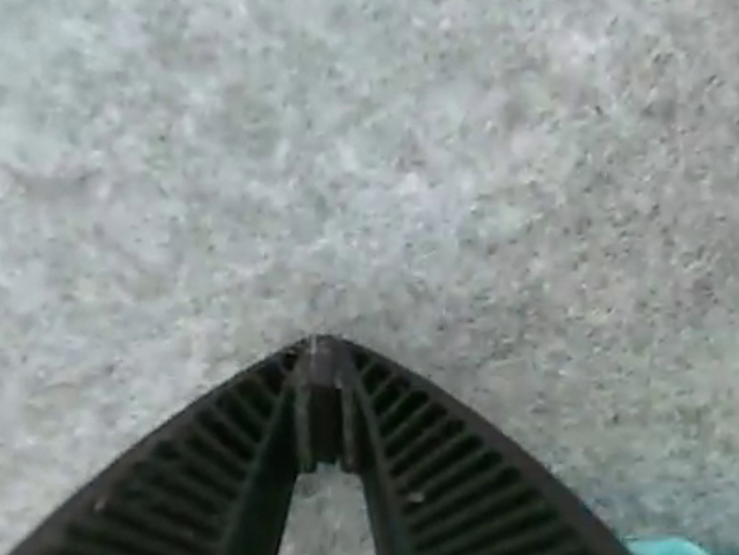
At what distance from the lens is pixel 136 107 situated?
0.11 meters

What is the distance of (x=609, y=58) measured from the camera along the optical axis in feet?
0.36

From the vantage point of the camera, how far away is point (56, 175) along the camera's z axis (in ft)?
0.35

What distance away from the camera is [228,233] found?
11.2 cm

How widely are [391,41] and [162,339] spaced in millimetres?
50

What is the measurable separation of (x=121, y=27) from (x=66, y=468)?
0.06 metres

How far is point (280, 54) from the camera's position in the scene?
105 mm

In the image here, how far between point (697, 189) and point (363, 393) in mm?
53

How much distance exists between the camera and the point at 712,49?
0.362ft

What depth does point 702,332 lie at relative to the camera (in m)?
0.12

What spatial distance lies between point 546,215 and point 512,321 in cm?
1.6

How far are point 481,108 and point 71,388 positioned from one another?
0.07 m

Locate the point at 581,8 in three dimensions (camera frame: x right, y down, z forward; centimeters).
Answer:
(2.7, -3.5, 10.7)

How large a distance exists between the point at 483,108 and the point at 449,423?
0.04 metres

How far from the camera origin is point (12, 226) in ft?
0.36

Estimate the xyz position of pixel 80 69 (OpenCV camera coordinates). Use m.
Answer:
(-0.036, -0.026, 0.104)

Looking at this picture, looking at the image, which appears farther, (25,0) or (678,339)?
(678,339)

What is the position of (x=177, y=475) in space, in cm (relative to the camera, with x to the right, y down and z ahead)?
(-2.1, 2.2, 9.5)

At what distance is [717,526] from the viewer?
13.3 centimetres
